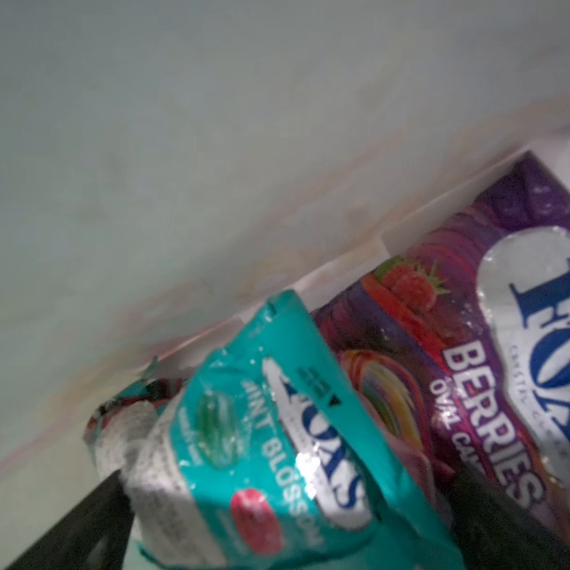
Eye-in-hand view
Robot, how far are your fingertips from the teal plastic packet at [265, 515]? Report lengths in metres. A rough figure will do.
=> approximately 0.02 metres
